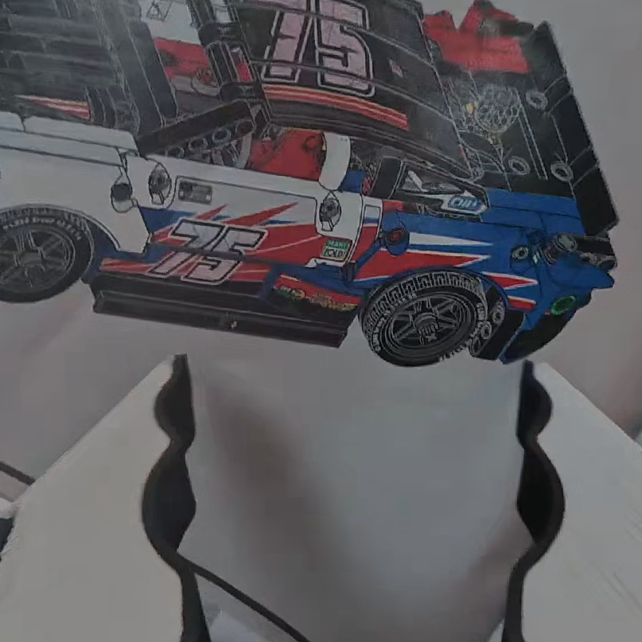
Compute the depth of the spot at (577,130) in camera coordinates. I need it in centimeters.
14.4 centimeters.
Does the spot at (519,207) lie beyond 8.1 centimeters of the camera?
Yes.
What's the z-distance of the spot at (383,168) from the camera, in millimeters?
154 millimeters.
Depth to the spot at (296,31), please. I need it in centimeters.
15.9 centimeters.
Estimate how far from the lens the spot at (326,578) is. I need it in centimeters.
15.5 centimeters.
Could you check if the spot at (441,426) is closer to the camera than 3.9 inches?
No.
